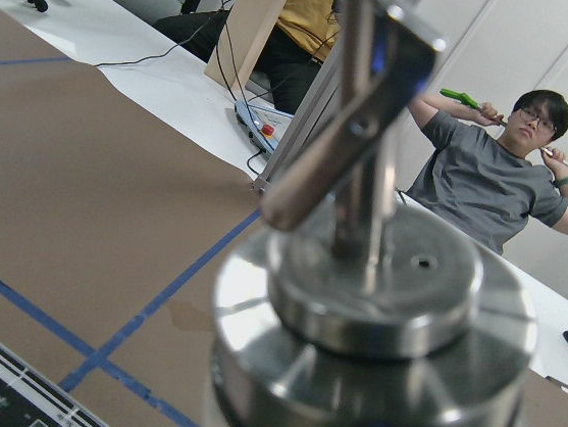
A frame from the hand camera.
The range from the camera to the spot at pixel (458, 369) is 4in.
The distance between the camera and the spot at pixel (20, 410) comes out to 11in.
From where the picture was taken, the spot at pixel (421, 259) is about 5in away.
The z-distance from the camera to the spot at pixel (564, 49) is 88in.
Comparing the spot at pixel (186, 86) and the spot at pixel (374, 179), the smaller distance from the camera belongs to the spot at pixel (374, 179).
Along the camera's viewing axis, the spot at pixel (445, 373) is 4in out.
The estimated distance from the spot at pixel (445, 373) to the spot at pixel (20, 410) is 11in.
